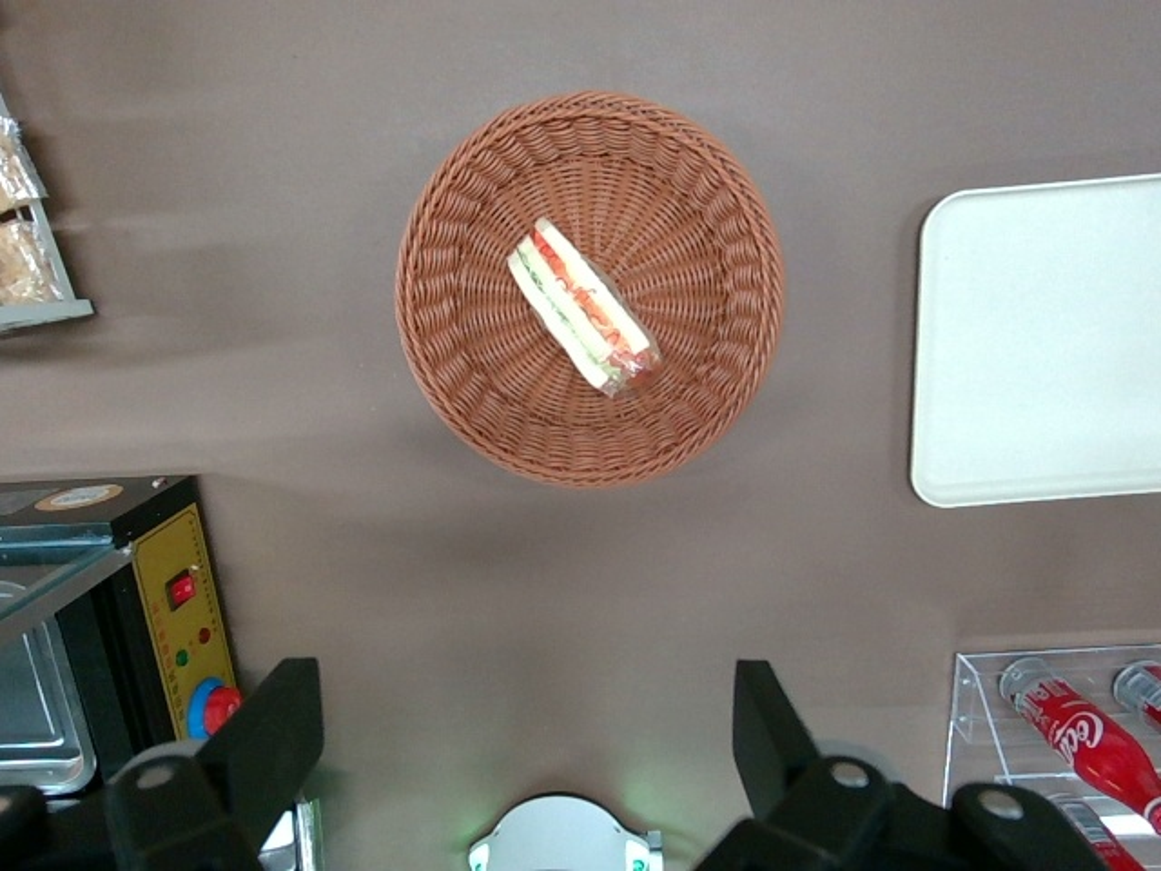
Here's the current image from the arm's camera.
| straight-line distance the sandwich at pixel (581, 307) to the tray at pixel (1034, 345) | 39.2 cm |
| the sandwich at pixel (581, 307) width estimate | 5.4 cm |
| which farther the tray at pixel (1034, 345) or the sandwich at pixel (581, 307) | the tray |
